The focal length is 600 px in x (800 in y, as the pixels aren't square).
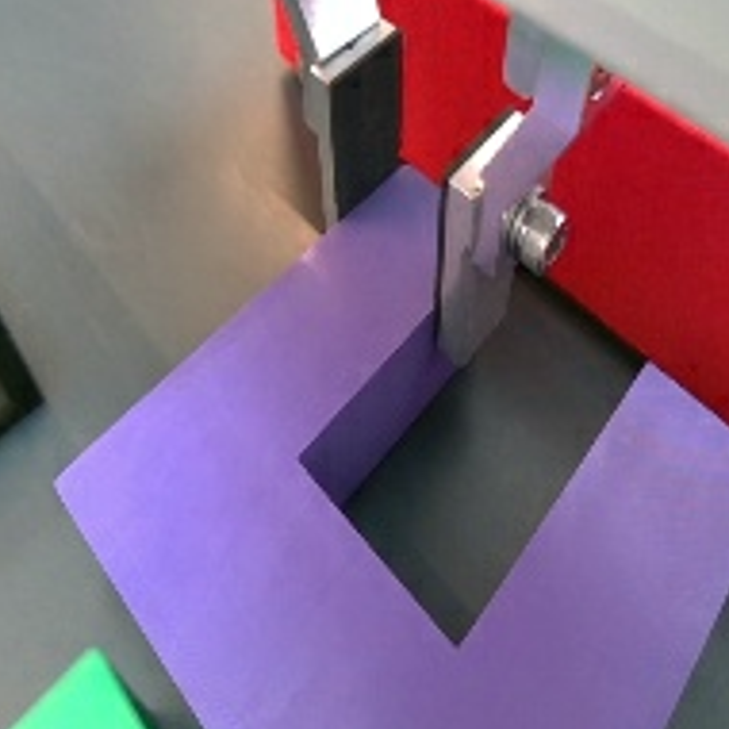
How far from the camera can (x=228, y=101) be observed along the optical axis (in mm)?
221

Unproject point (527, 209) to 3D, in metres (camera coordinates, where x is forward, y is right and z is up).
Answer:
(0.129, 0.035, 0.025)

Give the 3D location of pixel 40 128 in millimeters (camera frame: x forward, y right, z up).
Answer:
(214, -113, 62)

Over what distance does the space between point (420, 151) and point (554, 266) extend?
52 mm

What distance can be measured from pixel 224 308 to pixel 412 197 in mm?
59

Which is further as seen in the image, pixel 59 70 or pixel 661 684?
pixel 59 70

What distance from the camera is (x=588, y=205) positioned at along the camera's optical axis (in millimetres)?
153

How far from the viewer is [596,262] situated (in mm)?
159

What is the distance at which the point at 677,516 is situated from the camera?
12.3cm

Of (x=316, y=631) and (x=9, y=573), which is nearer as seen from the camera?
(x=316, y=631)

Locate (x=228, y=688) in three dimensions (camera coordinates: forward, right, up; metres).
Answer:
(0.106, -0.024, -0.044)

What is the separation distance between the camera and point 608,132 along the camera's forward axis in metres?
0.140

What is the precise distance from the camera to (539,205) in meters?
0.129

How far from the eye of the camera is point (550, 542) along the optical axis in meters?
0.120

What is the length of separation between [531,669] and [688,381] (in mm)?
80

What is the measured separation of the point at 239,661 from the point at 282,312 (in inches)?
2.55

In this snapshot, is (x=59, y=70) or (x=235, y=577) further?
(x=59, y=70)

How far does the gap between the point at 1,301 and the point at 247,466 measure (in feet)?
0.322

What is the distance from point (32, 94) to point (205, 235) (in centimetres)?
9.1

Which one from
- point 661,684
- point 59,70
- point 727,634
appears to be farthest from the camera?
point 59,70

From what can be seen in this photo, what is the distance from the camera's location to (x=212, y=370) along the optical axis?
0.140 meters

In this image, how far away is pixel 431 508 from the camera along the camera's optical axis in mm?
145

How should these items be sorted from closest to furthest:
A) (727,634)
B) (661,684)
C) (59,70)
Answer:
(661,684) < (727,634) < (59,70)
